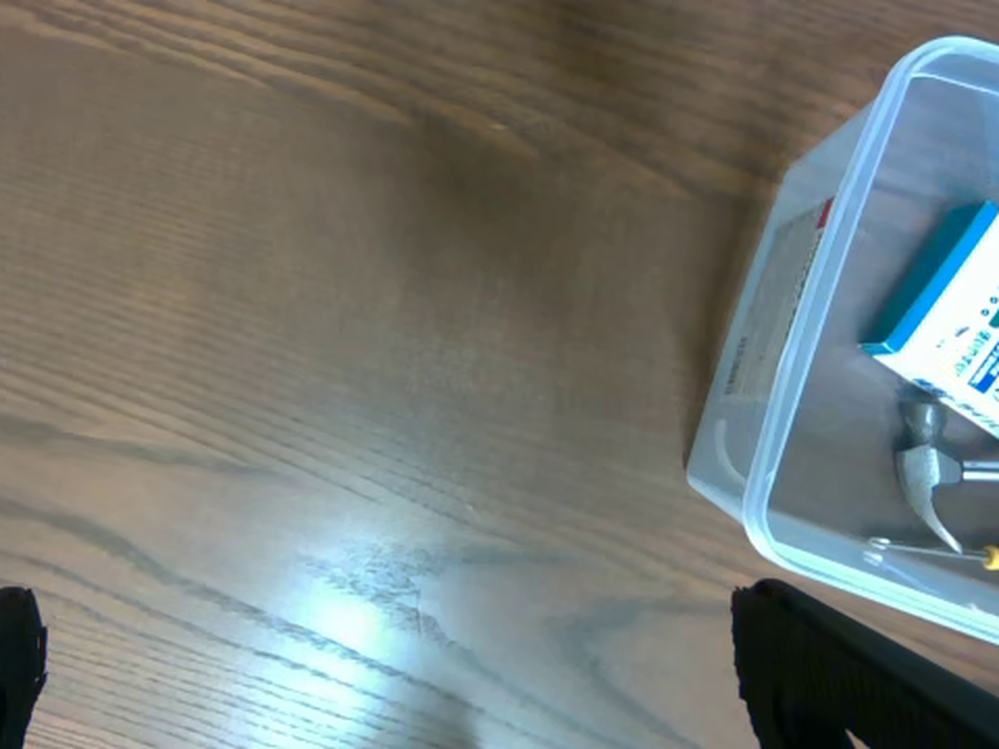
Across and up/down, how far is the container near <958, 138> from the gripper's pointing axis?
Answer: 23.9 cm right and 3.7 cm up
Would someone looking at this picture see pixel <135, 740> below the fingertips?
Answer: yes
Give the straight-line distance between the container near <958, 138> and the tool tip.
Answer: ~33.9 cm
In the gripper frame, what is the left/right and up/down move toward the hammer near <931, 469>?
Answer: 24.1 cm right and 10.3 cm down
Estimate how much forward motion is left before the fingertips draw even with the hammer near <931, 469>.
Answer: ~18.9 cm
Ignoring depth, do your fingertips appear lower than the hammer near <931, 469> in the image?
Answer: yes
